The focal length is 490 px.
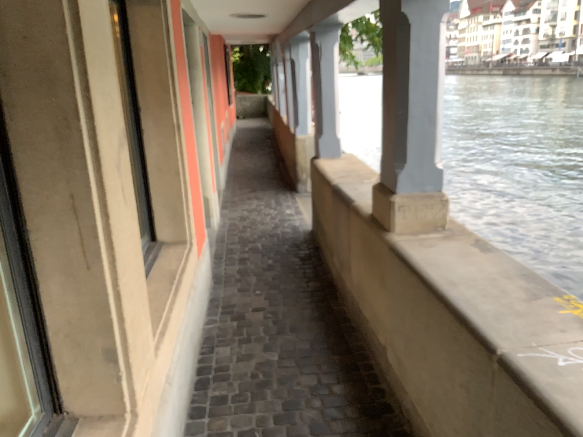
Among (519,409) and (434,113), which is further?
(434,113)

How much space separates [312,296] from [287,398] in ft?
3.88

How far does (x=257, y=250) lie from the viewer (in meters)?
4.42

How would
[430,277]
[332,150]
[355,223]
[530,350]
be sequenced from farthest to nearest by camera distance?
[332,150]
[355,223]
[430,277]
[530,350]

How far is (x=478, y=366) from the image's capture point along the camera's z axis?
1.44 m

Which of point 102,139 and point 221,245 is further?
point 221,245

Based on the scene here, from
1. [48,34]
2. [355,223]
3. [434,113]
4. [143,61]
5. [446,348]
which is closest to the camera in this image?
[48,34]

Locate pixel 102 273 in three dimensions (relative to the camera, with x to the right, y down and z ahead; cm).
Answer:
(-51, 15, 136)

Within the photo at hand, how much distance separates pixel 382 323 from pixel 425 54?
50.3 inches

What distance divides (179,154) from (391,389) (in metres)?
1.69

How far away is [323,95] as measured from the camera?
4.39 metres

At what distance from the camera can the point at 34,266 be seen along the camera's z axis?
1.34 meters

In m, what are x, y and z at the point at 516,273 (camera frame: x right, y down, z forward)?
(0.88, 0.21, 1.87)

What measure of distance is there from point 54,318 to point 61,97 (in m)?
0.62

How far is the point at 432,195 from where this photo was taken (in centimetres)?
239

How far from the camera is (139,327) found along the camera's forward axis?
1528 millimetres

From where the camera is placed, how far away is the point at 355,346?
2.80 metres

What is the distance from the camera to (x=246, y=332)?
2.95 metres

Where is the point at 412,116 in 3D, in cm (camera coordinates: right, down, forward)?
(58, -47, 226)

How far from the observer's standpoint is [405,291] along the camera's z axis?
204 cm

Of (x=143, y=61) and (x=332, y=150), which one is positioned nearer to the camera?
(x=143, y=61)

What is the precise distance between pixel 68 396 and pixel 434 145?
184cm

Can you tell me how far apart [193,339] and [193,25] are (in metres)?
2.86
